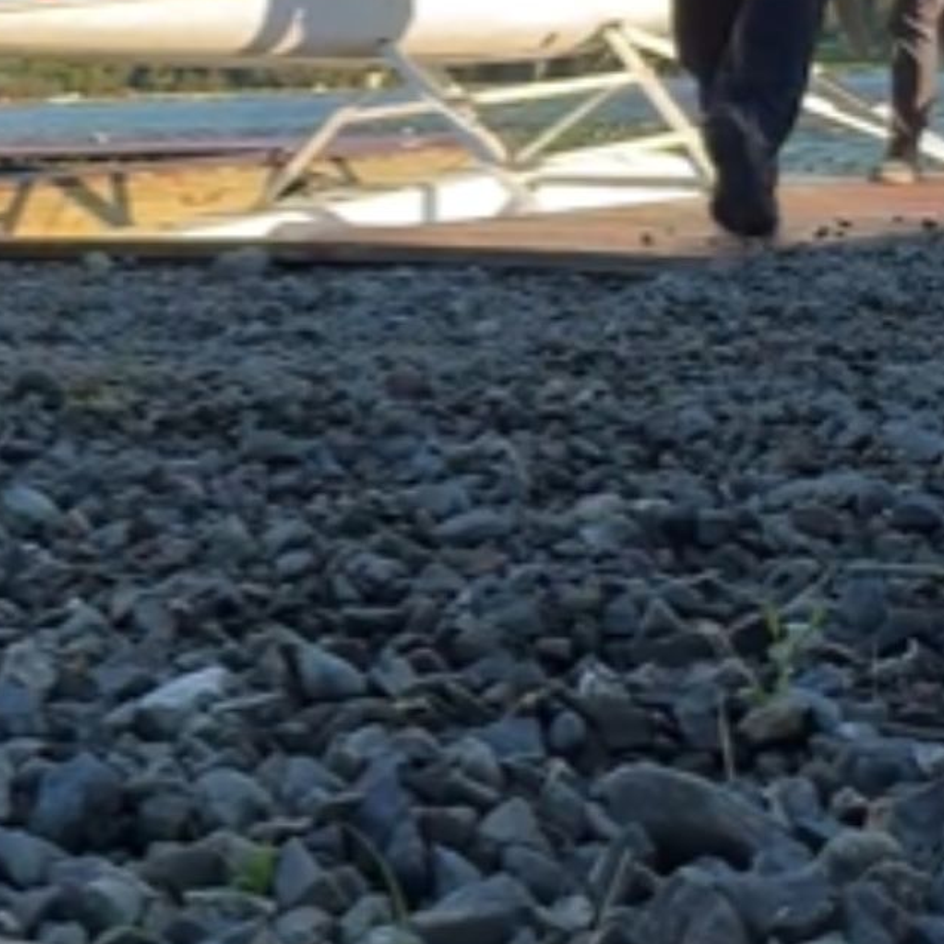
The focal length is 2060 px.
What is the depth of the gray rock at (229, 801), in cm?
122.9
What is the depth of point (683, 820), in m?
1.15
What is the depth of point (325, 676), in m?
1.46
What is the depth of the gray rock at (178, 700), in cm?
141.5
